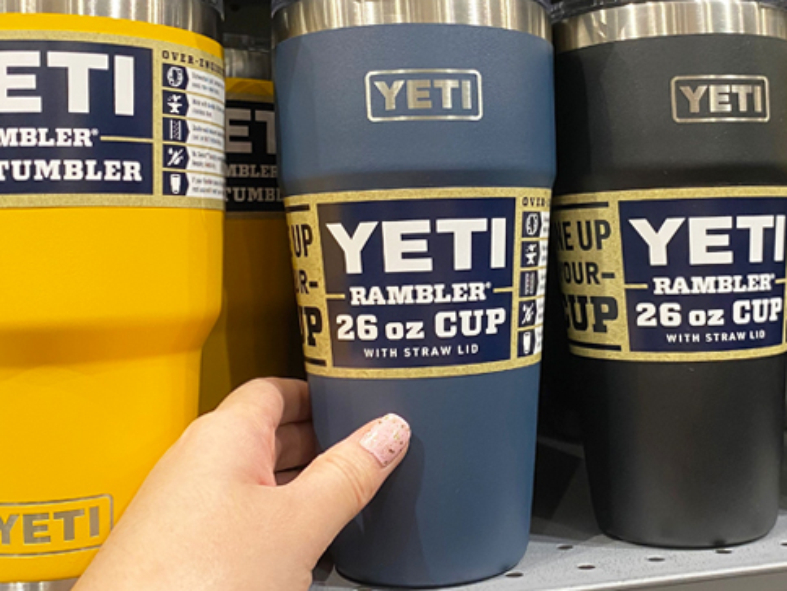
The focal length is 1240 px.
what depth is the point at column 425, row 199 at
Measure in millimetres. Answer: 438 millimeters
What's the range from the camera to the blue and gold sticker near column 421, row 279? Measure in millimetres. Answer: 439 millimeters
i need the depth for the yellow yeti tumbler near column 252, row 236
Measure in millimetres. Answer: 505 millimeters
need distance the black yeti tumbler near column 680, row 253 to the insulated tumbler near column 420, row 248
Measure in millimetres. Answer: 100 millimeters
